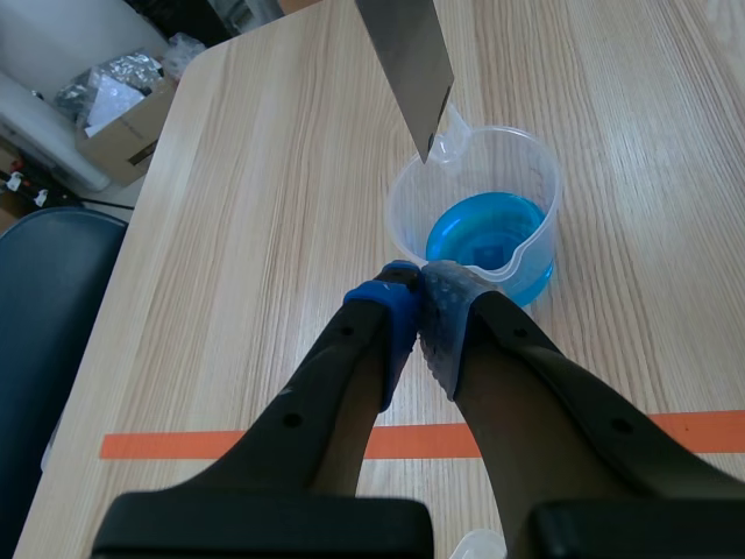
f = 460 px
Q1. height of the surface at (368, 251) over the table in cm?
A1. 0.0 cm.

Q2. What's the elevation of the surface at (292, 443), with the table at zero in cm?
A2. 22.0 cm.

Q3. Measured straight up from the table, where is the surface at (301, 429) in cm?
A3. 21.8 cm.

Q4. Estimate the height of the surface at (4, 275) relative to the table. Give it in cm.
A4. 5.5 cm.

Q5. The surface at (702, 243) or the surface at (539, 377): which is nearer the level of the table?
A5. The surface at (702, 243).

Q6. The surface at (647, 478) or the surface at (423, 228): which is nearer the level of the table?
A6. The surface at (423, 228).

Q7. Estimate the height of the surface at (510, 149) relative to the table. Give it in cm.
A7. 7.7 cm.

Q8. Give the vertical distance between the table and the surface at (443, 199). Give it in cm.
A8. 4.8 cm.

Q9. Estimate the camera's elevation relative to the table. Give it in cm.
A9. 27.8 cm.

